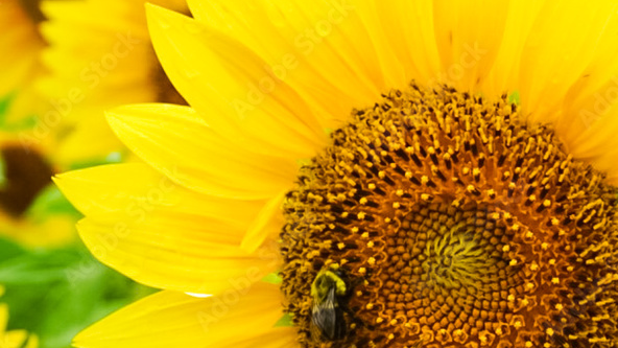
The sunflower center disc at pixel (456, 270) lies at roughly 41.2 centimetres from the camera.
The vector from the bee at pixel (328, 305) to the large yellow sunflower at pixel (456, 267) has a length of 3.4 centimetres.
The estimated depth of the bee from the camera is 40.0 centimetres.
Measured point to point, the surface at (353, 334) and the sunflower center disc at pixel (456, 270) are 3.0 centimetres apart.
